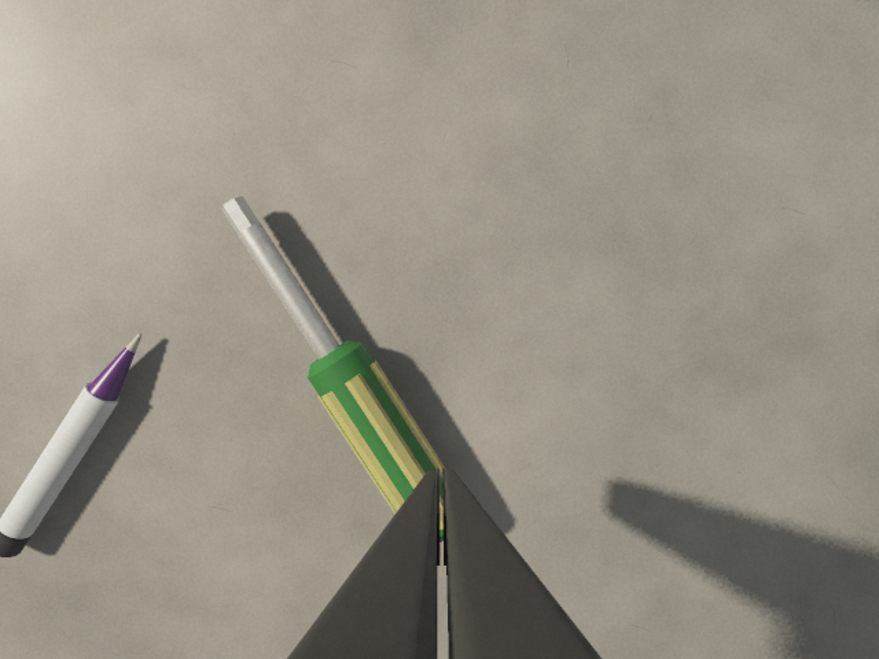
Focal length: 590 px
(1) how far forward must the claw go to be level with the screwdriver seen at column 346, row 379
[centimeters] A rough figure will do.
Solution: Still 3 cm.
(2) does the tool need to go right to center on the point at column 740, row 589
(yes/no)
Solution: Yes
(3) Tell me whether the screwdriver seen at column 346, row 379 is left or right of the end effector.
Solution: For the screwdriver seen at column 346, row 379, it's left.
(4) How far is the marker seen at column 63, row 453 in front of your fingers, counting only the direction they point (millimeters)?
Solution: Close to 41 mm.
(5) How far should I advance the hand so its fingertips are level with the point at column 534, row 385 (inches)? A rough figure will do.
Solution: About 2 in along the axis.
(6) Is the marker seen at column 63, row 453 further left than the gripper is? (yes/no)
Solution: Yes
